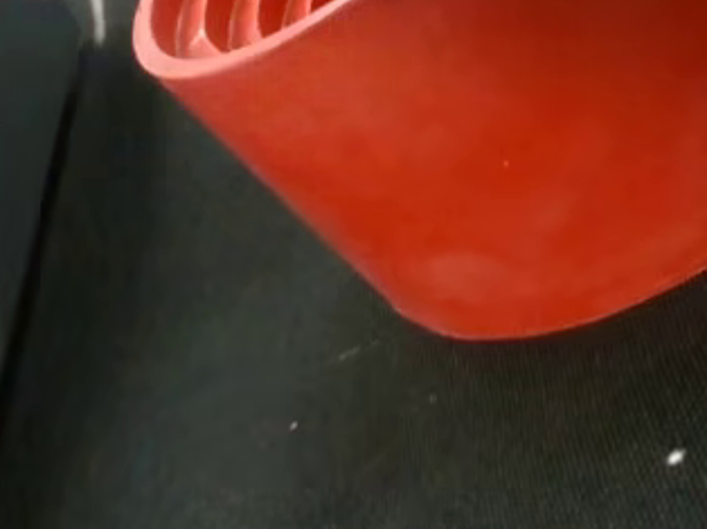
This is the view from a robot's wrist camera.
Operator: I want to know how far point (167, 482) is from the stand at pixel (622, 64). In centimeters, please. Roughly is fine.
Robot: 10
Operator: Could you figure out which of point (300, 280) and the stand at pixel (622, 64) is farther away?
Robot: point (300, 280)
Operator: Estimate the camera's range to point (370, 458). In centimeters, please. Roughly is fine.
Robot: 17
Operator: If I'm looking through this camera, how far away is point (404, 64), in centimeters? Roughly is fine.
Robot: 14
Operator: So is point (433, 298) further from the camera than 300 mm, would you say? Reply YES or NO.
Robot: NO
